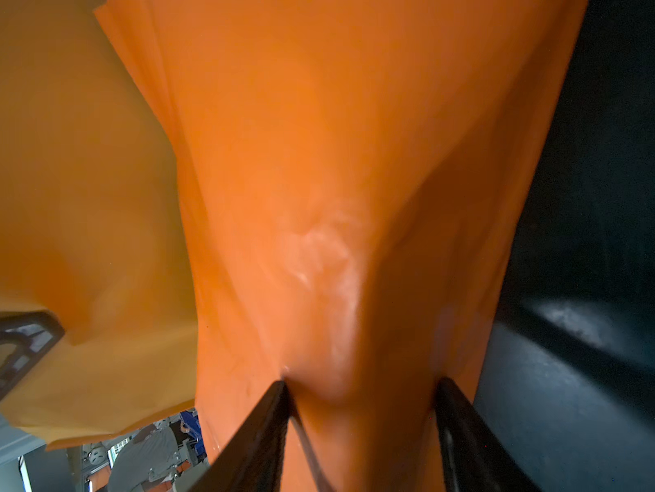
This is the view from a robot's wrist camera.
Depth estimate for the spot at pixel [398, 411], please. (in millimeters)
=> ~72 millimeters
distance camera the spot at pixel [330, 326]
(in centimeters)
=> ~6.4 centimeters
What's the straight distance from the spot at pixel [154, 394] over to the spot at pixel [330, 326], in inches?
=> ~9.2 inches
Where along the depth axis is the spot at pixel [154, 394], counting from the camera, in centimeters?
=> ~23.4 centimeters
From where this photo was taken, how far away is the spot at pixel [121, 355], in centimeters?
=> ~20.2 centimeters
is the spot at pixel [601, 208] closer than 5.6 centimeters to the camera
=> no
